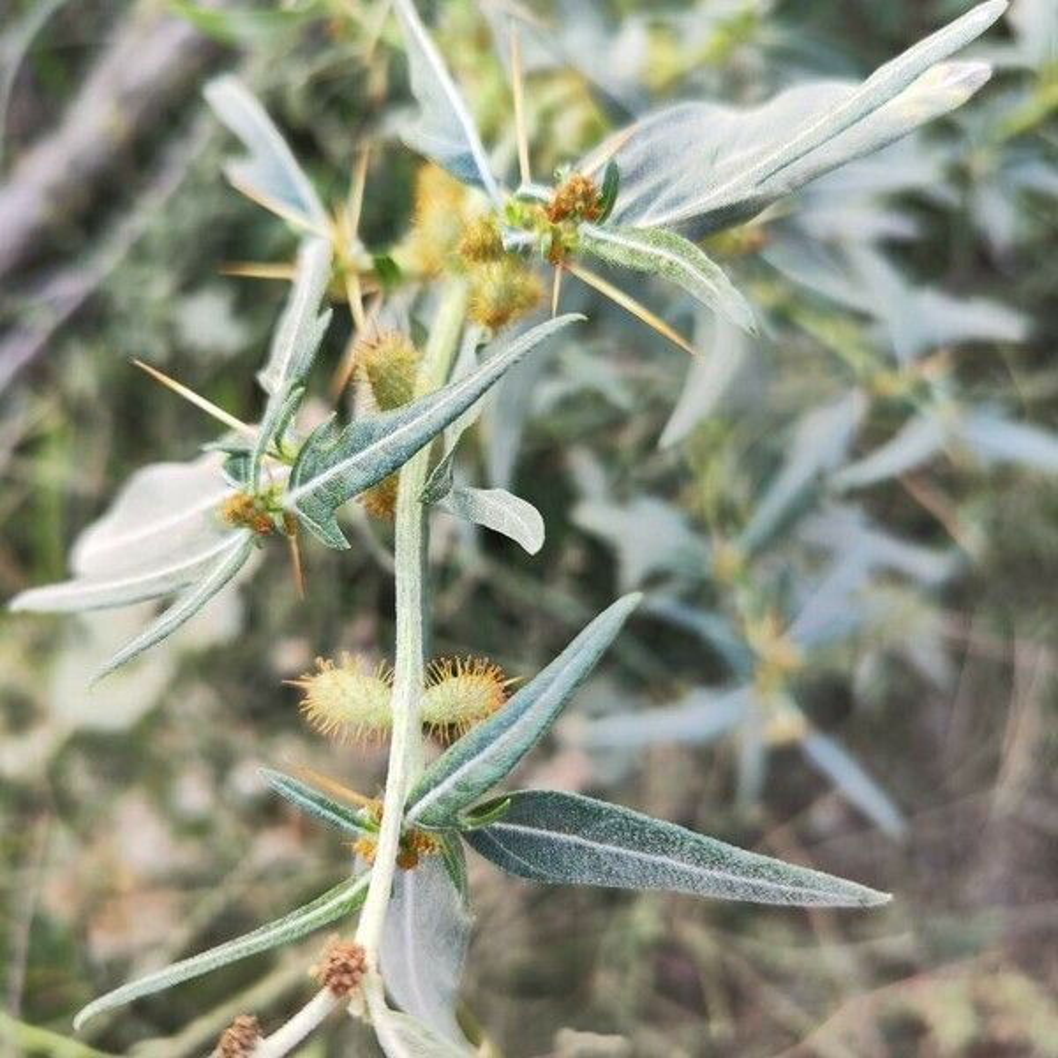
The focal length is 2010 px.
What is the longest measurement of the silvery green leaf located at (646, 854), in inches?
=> approx. 1.5 inches
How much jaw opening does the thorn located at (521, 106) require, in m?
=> approx. 0.001 meters
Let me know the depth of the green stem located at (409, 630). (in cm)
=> approx. 18.8 centimeters
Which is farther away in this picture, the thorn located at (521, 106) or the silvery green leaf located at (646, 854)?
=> the thorn
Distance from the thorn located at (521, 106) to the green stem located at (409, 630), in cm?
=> approx. 6.9 centimeters
